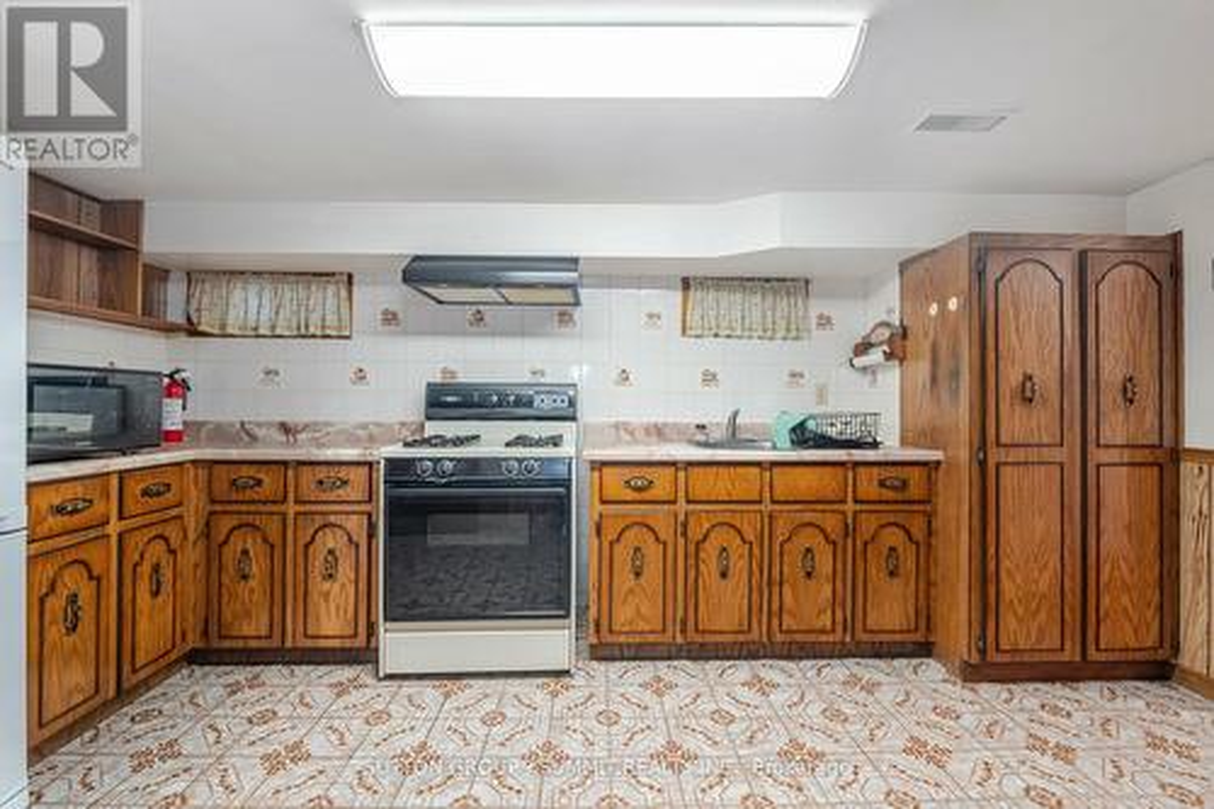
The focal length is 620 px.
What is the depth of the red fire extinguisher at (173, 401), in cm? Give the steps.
Edge pixels: (177, 367), (174, 445)
Real size ≈ 37.4 cm
Size in the image = √((177 − 174)² + (445 − 367)²) = 78 px
Distance = focal length × real size ÷ size in the image = 620 × 37.4 ÷ 78 = 297.3 cm
